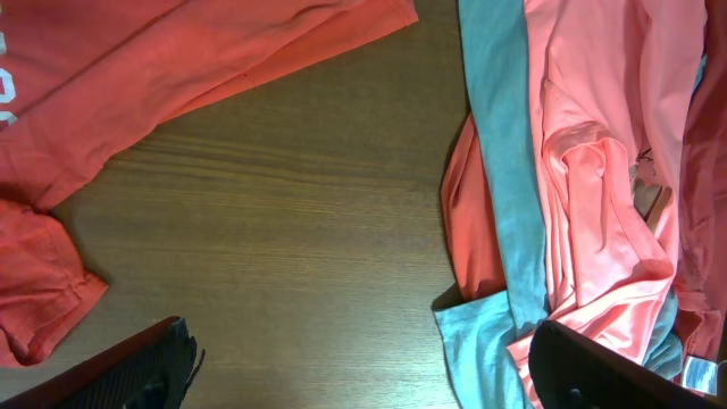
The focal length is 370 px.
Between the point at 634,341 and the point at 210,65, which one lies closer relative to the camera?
the point at 210,65

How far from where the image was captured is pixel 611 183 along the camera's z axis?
0.37 metres

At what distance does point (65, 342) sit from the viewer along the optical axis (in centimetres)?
31.6

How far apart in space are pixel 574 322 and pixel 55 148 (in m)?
0.50

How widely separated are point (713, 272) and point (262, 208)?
0.46 meters

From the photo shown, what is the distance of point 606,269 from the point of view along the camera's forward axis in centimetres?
36.3

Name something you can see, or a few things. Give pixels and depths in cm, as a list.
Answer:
- teal-grey strip (507, 135): 37.7 cm
- shirt (170, 68): 33.4 cm

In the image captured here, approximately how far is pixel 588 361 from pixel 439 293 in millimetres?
316

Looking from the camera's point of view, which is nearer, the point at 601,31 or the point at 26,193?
the point at 26,193

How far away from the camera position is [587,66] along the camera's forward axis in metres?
0.38

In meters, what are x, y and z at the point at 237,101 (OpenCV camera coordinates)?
(-0.115, -0.096, 0.345)

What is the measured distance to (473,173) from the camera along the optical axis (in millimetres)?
375

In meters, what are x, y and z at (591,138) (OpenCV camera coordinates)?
(0.235, -0.067, 0.372)

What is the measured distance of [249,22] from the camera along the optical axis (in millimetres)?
348

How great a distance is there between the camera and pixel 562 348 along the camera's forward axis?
0.08 meters

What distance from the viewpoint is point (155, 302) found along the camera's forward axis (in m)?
0.33

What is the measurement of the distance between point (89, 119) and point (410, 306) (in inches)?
13.56
